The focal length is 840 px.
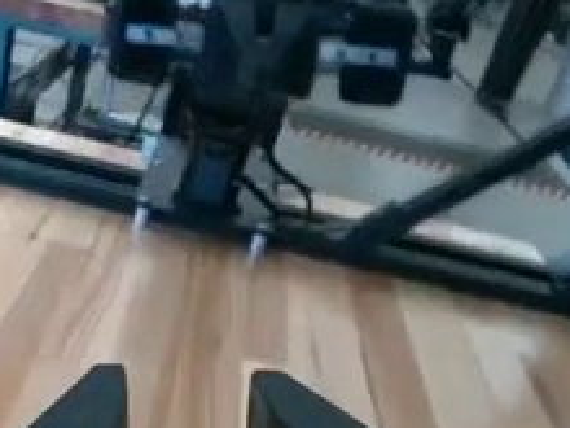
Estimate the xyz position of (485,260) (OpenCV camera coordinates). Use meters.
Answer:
(0.191, 0.047, 0.867)

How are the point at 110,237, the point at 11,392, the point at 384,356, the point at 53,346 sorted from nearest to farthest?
the point at 11,392 < the point at 53,346 < the point at 384,356 < the point at 110,237

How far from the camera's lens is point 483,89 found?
5.081 meters

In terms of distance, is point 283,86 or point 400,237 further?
point 400,237

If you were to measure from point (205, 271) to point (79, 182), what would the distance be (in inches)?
6.55

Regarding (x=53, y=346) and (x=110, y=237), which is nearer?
(x=53, y=346)

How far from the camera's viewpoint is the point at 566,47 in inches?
202.99

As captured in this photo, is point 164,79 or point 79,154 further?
point 79,154

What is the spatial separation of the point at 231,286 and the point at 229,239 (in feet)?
0.305

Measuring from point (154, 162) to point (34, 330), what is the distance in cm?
29.3

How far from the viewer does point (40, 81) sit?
89.35 inches

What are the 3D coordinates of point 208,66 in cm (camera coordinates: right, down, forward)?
(-5.2, -9.6, 55.8)

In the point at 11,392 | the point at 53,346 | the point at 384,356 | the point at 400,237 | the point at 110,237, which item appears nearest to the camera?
the point at 11,392

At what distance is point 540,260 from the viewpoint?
0.908 metres

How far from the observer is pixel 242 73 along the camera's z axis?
54.1 centimetres

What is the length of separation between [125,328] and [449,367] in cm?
25.4

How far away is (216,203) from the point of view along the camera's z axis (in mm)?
795

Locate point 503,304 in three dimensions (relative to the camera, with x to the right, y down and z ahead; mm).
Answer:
(196, 85, 817)

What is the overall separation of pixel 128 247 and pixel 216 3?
25.7cm

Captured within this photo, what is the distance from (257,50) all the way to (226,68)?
0.077 ft

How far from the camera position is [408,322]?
0.730 m

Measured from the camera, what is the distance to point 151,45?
1.832 feet

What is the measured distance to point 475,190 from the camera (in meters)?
0.819
